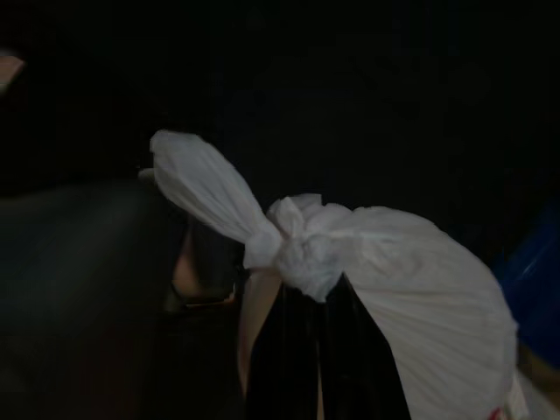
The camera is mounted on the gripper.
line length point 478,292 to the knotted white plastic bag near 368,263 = 46 mm
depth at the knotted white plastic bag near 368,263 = 120 mm
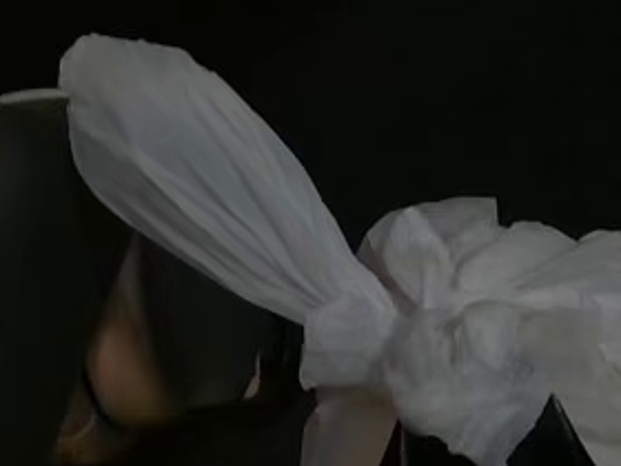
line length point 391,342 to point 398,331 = 2 mm
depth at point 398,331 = 99 mm
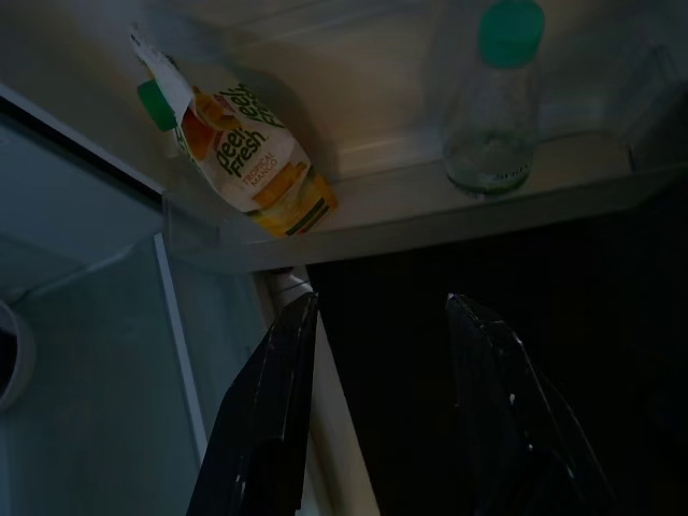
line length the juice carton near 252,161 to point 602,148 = 237 mm
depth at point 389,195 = 339 mm
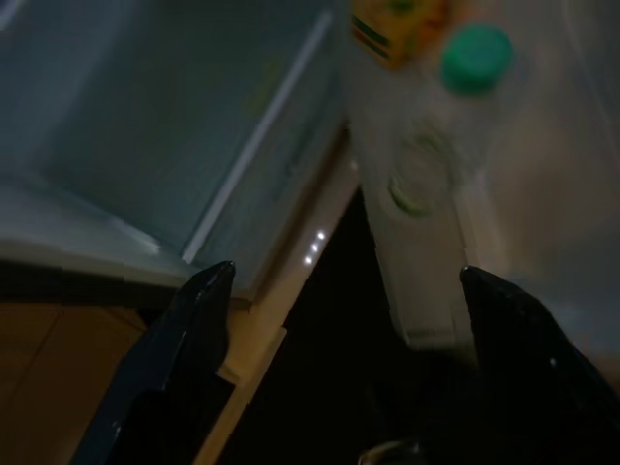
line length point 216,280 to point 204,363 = 19 mm
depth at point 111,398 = 65 mm
